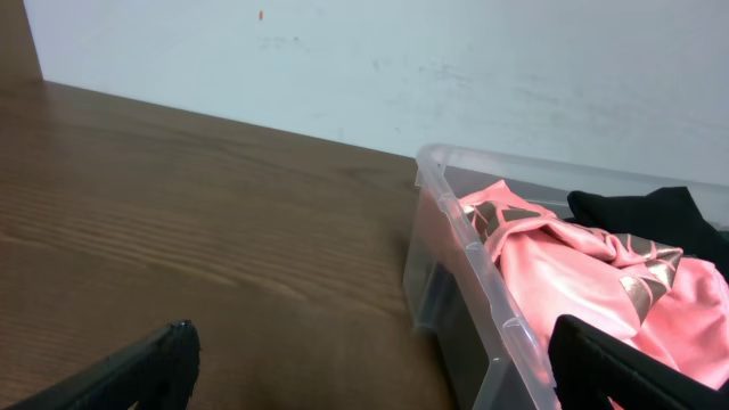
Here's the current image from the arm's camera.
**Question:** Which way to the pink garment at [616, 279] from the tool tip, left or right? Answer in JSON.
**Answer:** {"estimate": "right"}

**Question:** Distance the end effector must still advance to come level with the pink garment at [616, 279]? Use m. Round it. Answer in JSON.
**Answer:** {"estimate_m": 0.07}

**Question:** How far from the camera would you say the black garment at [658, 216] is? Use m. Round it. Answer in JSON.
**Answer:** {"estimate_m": 0.28}

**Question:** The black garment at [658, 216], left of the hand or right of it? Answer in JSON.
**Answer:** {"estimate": "right"}

